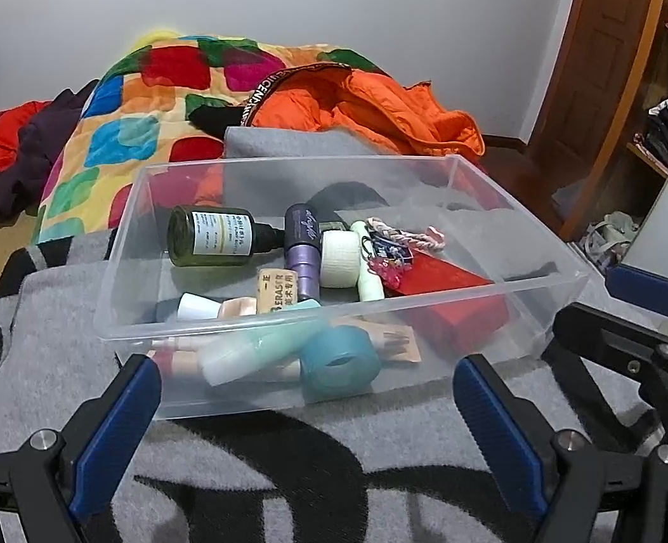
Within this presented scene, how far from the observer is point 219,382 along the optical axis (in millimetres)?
166

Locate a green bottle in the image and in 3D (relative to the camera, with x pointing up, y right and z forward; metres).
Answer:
(213, 236), at (0.022, -0.077, 0.240)

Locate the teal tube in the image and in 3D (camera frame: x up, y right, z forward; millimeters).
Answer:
(264,347), at (-31, -28, 156)

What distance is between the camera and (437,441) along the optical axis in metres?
0.189

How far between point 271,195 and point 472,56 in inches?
81.71

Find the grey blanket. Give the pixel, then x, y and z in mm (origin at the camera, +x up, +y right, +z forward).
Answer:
[283, 509], at (-108, -21, 152)

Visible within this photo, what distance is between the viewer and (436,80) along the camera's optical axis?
1895 mm

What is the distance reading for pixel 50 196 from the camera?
19.46 inches

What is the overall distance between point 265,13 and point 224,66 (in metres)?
0.931

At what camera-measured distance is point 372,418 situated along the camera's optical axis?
198mm

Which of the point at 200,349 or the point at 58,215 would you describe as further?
the point at 58,215

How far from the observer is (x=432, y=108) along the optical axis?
679mm

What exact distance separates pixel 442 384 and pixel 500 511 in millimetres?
86

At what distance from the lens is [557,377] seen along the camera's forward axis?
0.231 metres

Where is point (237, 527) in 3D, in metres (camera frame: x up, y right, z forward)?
(-0.113, -0.040, 0.141)

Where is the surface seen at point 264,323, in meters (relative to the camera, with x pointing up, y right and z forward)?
(-0.020, -0.026, 0.147)

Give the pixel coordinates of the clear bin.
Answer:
[435,306]

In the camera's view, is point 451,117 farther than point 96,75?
No

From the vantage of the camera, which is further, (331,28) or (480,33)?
(480,33)

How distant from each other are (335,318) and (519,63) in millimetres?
2458

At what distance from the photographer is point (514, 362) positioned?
0.238 metres
